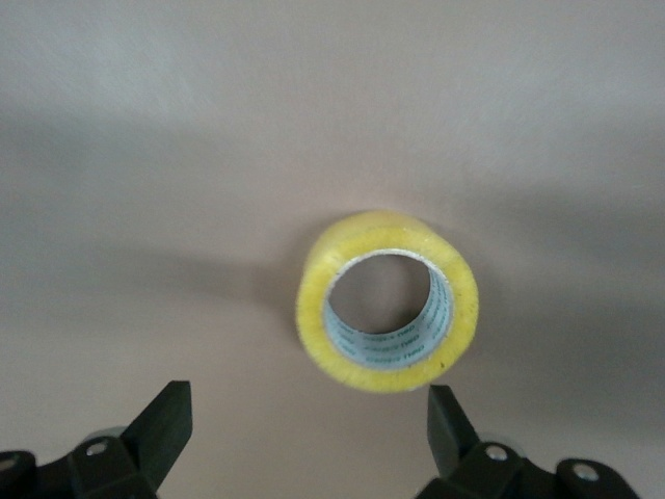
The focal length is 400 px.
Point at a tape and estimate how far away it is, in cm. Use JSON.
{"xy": [402, 359], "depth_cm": 24.6}
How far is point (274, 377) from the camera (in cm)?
30.0
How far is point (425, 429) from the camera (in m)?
0.315
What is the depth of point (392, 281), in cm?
28.3
